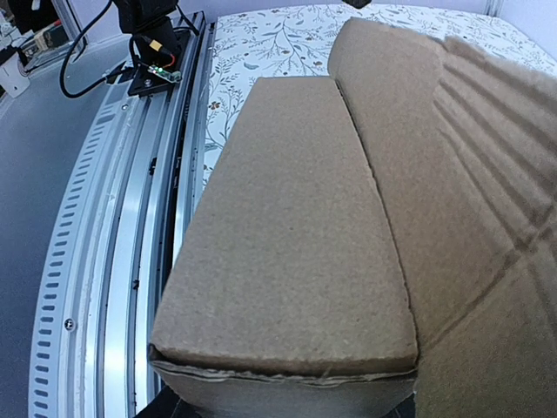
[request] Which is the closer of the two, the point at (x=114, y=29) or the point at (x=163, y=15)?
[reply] The point at (x=163, y=15)
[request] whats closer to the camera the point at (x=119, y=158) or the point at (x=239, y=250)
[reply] The point at (x=239, y=250)
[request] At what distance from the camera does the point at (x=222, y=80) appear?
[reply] 14.0 inches
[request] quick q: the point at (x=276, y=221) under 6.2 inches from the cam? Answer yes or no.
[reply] Yes
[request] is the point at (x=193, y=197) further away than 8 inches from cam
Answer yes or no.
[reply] Yes
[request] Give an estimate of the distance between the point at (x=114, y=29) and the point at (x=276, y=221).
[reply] 27.7 inches
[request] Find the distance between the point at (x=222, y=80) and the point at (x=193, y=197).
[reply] 7.1 inches
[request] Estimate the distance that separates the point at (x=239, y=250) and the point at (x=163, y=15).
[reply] 17.0 inches
